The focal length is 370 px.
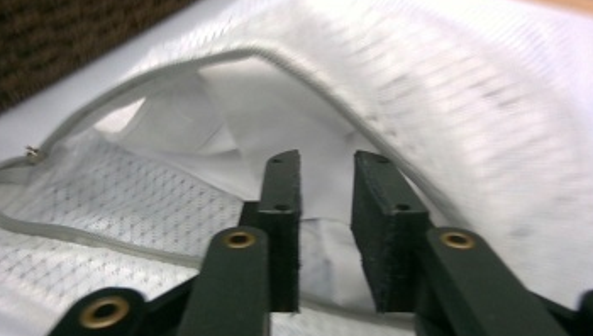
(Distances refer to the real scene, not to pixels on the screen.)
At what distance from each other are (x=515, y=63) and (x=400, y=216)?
0.264 metres

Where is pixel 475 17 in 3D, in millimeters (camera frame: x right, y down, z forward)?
(157, -131, 317)

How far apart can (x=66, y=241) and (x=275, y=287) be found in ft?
0.459

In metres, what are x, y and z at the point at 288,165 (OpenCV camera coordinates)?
(-0.002, -0.001, 0.094)

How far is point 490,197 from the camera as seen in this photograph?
0.635 ft

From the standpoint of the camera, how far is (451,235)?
0.071 m

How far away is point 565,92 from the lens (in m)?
0.255

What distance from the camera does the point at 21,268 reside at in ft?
0.546

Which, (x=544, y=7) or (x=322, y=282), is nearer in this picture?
(x=322, y=282)

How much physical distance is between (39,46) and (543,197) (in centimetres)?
31.5

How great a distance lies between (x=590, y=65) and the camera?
27.6cm

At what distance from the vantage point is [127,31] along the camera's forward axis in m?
0.279

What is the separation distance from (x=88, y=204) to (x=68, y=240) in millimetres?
19

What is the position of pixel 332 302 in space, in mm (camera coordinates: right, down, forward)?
(14, 51, 142)

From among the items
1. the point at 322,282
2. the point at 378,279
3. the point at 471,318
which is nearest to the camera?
the point at 471,318

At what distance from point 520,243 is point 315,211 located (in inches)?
4.03

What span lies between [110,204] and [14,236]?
0.047 m

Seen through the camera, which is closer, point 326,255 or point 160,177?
point 326,255

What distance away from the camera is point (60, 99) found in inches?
9.63

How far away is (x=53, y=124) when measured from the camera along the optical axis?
230mm

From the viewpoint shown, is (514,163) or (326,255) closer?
(326,255)

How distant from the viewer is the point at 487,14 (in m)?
0.322

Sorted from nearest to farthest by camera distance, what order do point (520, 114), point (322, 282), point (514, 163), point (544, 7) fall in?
1. point (322, 282)
2. point (514, 163)
3. point (520, 114)
4. point (544, 7)
